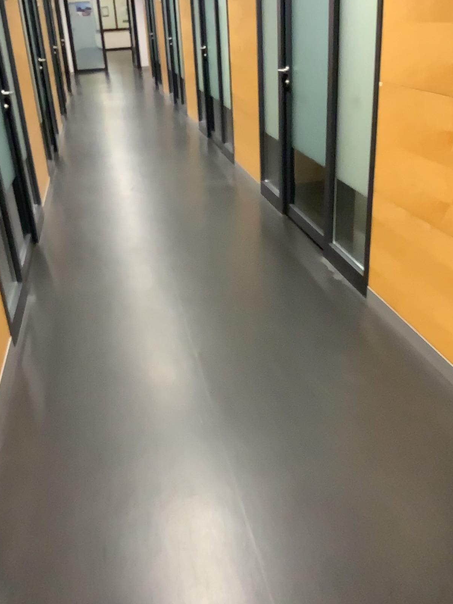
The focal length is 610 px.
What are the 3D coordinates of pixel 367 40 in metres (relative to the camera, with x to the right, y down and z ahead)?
(0.65, -1.21, 2.83)

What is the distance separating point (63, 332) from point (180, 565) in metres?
1.60

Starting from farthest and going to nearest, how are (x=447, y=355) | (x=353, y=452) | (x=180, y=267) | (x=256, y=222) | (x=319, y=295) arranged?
(x=256, y=222) > (x=180, y=267) > (x=319, y=295) > (x=447, y=355) > (x=353, y=452)

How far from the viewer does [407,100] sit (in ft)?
8.12

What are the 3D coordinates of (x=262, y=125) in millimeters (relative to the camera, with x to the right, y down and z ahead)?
(294, -1442, 4968)

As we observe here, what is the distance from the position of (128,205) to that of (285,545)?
365cm

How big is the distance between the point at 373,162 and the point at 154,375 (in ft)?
4.67

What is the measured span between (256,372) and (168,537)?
3.10 ft

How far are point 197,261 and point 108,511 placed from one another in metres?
2.09

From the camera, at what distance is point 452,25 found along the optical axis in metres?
2.10

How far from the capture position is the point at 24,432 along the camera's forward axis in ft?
7.59

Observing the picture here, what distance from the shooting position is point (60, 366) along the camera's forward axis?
2.75 metres

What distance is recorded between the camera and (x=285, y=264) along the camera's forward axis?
3.68 meters

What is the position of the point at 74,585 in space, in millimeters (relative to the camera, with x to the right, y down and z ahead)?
(-417, 780, 1679)

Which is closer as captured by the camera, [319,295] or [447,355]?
[447,355]

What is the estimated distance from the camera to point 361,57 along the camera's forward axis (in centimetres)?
291

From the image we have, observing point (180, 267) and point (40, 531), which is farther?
point (180, 267)

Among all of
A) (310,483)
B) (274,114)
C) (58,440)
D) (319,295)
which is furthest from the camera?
(274,114)

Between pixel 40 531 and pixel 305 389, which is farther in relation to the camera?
pixel 305 389

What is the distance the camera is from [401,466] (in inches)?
80.5

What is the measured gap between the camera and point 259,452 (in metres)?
2.15

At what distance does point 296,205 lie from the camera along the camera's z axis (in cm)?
465

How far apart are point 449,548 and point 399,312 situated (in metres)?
1.30
